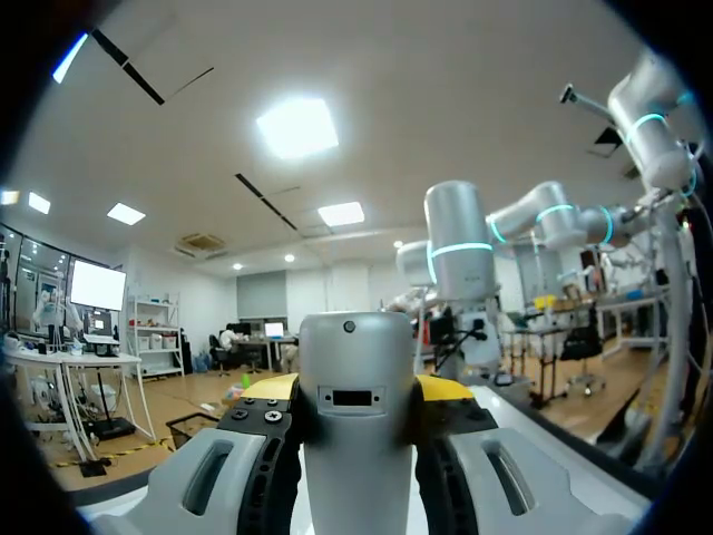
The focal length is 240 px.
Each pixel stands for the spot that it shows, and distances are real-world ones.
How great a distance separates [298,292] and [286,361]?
2157 millimetres

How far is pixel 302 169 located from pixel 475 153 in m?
1.94

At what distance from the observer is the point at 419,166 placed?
8.107 feet

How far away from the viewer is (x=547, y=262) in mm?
3729

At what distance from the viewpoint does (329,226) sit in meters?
3.92

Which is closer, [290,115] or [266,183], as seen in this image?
[290,115]

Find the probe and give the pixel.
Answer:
[358, 424]

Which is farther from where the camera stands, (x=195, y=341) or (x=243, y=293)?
(x=243, y=293)

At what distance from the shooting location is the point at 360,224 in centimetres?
396.2

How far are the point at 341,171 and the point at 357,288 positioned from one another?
3.28m

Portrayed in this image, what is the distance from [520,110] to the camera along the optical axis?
143.3 centimetres

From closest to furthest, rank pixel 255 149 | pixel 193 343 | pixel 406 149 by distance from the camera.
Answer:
pixel 255 149 → pixel 406 149 → pixel 193 343

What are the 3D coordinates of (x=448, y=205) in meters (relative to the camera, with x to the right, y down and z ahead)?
(0.130, -0.106, 0.329)

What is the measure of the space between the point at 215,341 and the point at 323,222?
3795mm

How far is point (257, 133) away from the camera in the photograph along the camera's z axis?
1689mm

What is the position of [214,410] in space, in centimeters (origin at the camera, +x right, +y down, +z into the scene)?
(-173.7, 158.8, 204.4)

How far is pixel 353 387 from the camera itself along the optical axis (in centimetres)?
7.7

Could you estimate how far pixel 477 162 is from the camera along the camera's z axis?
2.33 metres
